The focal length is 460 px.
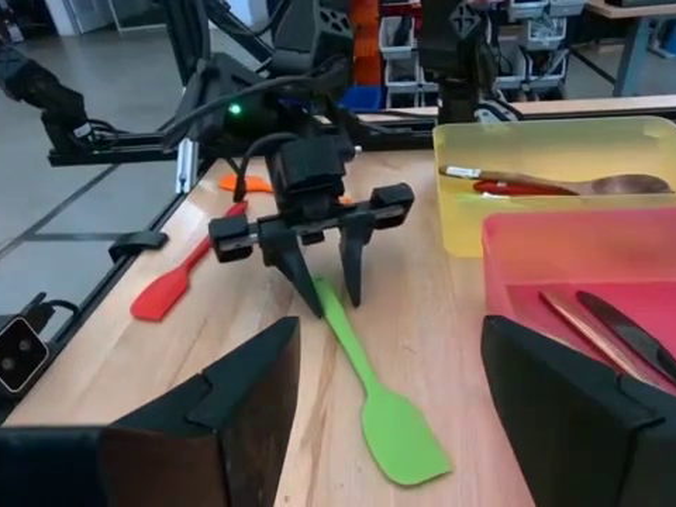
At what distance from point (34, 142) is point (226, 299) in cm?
370.3

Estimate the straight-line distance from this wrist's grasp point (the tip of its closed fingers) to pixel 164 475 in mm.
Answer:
71

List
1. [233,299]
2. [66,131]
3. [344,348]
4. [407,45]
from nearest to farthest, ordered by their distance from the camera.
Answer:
[344,348], [233,299], [66,131], [407,45]

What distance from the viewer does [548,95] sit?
202.4 cm

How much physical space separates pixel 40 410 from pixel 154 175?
254.5cm

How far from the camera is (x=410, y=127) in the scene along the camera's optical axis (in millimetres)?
662

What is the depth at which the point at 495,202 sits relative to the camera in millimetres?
383

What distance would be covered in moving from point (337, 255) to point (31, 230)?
2247 millimetres

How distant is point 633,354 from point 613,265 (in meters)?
0.087

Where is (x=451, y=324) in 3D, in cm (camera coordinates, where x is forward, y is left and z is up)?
(35.8, -9.0, -5.6)

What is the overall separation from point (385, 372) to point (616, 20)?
7.736 feet

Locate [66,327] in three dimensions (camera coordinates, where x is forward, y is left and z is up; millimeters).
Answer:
(401, 238, -65)

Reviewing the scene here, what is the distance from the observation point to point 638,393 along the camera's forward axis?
0.216 ft

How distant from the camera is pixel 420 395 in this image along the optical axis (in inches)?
12.14

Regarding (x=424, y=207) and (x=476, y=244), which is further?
(x=424, y=207)

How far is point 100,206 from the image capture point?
239.5 cm

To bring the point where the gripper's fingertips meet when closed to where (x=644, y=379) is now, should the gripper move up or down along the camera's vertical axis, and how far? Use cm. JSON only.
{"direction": "down", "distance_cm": 6.4}

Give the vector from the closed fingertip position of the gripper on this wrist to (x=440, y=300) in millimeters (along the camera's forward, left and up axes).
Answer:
(274, -74, -21)

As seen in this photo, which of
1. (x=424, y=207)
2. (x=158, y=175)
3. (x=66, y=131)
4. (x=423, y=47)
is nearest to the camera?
(x=424, y=207)

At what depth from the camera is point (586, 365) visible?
0.251 ft

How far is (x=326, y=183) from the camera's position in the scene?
1.239ft

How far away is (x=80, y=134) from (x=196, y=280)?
1.415 feet

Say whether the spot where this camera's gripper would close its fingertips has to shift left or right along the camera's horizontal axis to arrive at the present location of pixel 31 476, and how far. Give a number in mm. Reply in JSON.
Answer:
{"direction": "left", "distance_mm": 37}

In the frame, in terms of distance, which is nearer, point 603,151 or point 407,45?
point 603,151

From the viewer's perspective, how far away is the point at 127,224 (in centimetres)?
220.5

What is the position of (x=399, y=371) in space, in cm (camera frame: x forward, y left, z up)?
(32.7, -4.4, -8.5)
